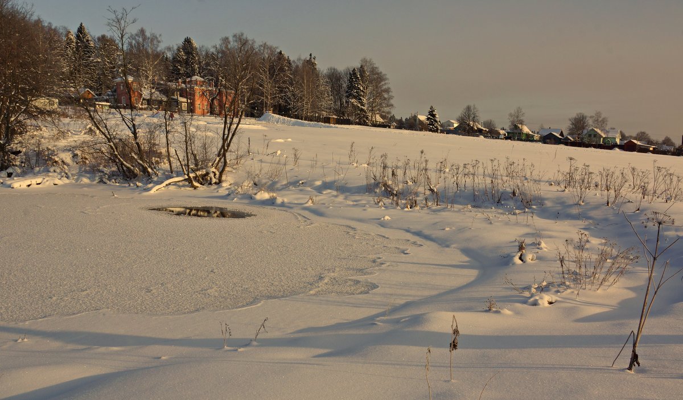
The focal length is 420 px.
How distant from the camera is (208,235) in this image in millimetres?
6371

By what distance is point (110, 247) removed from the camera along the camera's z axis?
5.48 meters

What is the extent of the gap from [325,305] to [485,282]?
1.77m

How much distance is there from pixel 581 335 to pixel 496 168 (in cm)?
1067

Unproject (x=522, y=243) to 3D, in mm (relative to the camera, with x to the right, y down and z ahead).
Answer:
(2220, 530, 5188)

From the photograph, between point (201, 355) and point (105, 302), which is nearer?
point (201, 355)

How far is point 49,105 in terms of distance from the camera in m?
13.5

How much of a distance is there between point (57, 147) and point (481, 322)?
14856 millimetres

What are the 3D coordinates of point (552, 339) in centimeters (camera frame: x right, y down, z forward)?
(139, 92, 279)

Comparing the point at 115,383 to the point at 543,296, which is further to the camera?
the point at 543,296

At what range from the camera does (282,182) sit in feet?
37.7

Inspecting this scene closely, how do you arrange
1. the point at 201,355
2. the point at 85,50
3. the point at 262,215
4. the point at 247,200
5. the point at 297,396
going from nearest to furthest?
the point at 297,396 < the point at 201,355 < the point at 262,215 < the point at 247,200 < the point at 85,50

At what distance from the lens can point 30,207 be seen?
8.08 m

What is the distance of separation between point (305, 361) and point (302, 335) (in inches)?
19.8

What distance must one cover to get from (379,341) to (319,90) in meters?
51.1

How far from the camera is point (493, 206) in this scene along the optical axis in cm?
880

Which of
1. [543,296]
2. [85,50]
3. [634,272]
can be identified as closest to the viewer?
[543,296]

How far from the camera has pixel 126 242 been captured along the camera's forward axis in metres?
5.78

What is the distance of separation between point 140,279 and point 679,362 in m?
4.40

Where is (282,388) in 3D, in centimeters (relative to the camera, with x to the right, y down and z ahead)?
(-31, 98, 220)

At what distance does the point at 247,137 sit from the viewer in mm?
18750

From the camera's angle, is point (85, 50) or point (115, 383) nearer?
point (115, 383)

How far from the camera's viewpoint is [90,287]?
406 cm
